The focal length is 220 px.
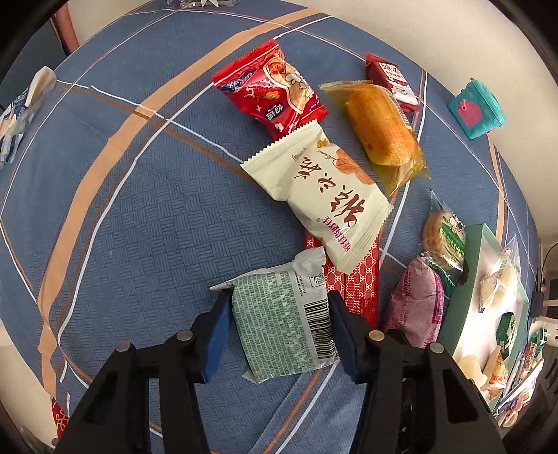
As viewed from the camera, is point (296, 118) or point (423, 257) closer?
point (296, 118)

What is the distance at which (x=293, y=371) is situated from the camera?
104 mm

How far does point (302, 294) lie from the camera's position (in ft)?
0.339

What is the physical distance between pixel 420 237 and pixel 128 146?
25.8 cm

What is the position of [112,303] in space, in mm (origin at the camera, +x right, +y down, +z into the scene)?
(-116, 45, 113)

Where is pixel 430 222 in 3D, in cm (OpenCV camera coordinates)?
(13.3, -1.5, 15.3)

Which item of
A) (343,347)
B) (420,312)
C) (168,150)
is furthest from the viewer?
(168,150)

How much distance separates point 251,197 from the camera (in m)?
0.140

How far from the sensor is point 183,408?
42 mm

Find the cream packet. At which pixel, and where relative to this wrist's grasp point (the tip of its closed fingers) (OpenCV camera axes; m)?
(321,196), offset (0.025, -0.060, -0.013)

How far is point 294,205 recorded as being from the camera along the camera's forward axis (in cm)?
12.0

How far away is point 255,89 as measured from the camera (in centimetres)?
11.0

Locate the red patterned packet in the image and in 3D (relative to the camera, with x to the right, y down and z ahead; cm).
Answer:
(352, 283), at (4.9, 2.8, 13.3)

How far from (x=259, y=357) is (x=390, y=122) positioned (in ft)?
0.599

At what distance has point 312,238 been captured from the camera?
5.31 inches

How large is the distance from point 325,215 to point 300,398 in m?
0.128

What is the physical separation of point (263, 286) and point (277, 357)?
0.134 feet

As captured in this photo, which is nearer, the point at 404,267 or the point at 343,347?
the point at 343,347

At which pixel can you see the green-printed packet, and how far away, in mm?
(281, 323), 104 mm

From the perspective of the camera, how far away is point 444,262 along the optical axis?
0.141 m

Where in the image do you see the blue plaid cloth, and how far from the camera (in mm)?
(140,210), 127 mm
